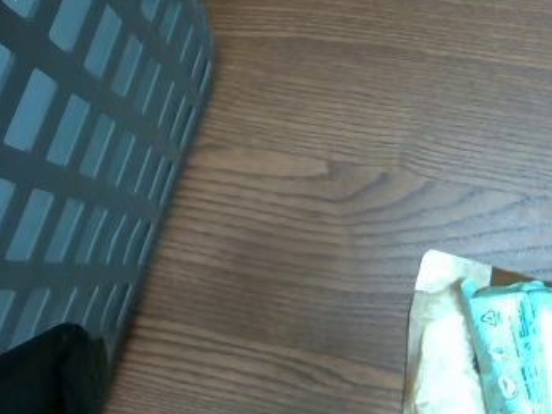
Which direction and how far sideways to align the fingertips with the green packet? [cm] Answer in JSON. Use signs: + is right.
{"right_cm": 10.8}
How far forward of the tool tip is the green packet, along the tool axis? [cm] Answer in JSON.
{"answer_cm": 14.9}
